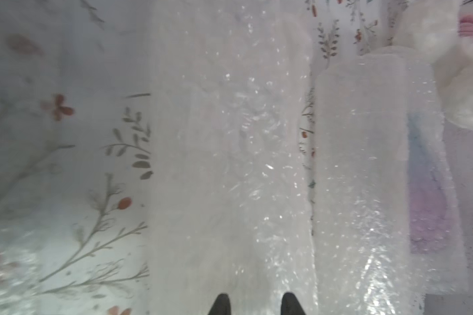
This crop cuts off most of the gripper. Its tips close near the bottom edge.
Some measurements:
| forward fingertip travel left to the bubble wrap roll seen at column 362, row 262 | 7 cm |
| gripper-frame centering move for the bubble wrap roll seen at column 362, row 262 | right by 9 cm, down by 5 cm |
